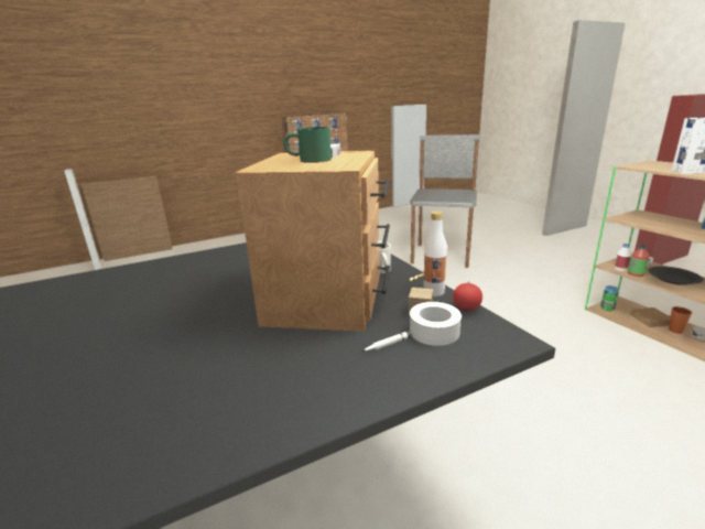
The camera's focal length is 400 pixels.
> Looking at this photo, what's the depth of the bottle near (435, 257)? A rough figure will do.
108 cm
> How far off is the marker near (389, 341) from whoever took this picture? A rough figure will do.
90 cm
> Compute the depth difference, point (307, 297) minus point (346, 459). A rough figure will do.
-41 cm
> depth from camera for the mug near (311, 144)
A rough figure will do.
94 cm
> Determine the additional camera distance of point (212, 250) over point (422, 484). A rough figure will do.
28 cm
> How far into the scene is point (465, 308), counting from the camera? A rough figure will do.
102 cm
